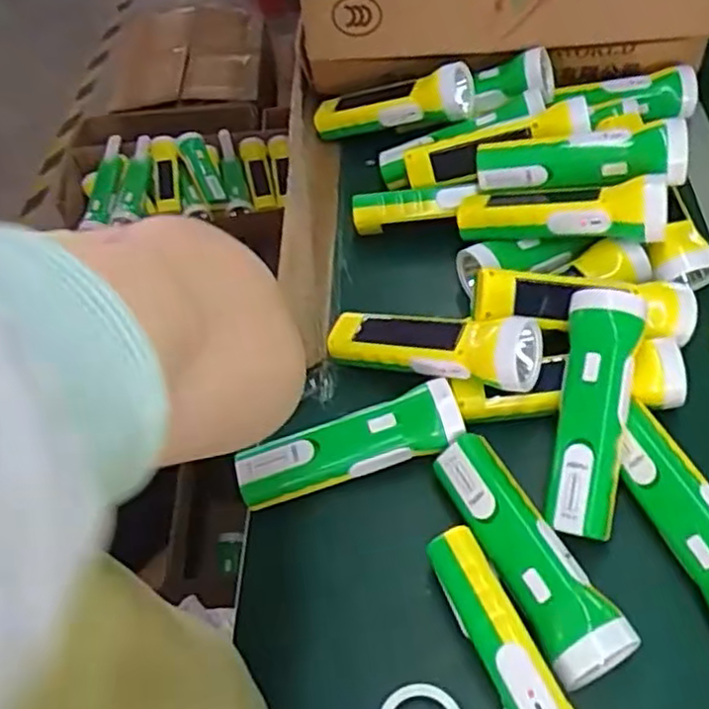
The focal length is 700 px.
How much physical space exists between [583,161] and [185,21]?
62.56 inches

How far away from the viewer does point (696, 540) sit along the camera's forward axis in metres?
0.43

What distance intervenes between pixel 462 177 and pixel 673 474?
31.8 cm

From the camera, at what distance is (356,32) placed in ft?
2.24

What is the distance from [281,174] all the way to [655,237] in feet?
3.18

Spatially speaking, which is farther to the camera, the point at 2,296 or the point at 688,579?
the point at 688,579

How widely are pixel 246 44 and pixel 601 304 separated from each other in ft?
5.31

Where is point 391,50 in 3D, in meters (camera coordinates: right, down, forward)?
(0.038, -0.310, 0.700)

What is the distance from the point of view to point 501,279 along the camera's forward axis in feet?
1.66

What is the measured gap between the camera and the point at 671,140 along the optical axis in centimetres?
53.9

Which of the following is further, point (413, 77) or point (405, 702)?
point (413, 77)

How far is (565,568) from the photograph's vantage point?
0.43 m

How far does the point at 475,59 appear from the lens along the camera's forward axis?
2.271 feet

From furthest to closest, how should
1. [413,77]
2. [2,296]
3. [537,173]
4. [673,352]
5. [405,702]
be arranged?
[413,77], [537,173], [673,352], [405,702], [2,296]

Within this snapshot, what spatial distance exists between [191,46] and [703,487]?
181.3 centimetres

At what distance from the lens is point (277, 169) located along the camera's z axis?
1392 mm

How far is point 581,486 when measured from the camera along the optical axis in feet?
1.51

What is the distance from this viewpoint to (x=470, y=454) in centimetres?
48.8

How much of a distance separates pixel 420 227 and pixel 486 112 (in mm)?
141

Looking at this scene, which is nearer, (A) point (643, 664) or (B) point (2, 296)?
(B) point (2, 296)

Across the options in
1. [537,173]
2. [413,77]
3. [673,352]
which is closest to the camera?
[673,352]

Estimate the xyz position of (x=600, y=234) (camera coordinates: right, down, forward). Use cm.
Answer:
(20.2, -9.8, 56.0)

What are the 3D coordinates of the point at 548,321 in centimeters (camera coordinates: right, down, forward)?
(14.8, -2.5, 52.6)
